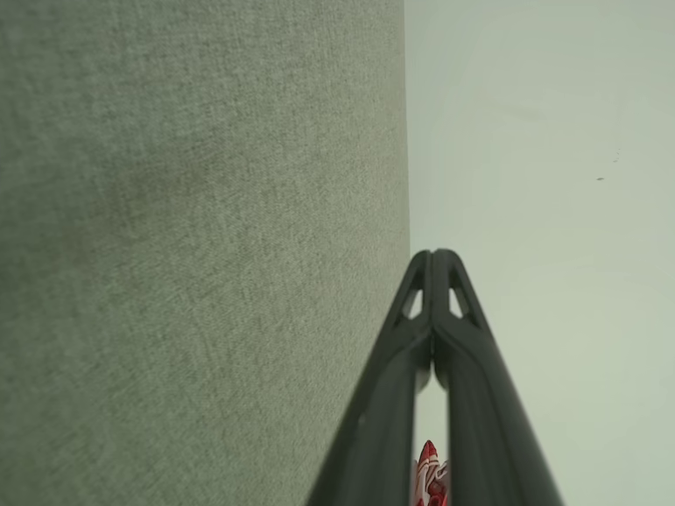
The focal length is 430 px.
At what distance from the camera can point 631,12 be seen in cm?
25.4

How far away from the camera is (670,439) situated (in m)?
0.28

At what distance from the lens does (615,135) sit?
0.28 m

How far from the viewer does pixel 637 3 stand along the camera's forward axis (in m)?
0.25

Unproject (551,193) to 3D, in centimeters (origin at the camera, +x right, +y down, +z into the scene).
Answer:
(16.7, -4.6, 31.1)

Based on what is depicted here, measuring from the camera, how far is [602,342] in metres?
0.30

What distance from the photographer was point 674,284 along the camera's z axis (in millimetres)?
241

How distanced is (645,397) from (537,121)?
21.8cm

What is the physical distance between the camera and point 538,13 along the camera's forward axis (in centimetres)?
28.0

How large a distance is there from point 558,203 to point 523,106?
0.268 feet

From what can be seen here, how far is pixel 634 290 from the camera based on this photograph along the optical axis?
26.3 centimetres

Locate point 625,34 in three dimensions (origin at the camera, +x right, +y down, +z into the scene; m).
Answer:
(0.202, -0.156, 0.258)

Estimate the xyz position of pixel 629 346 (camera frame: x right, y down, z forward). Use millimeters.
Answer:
(203, 68, 270)

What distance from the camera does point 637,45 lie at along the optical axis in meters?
0.26
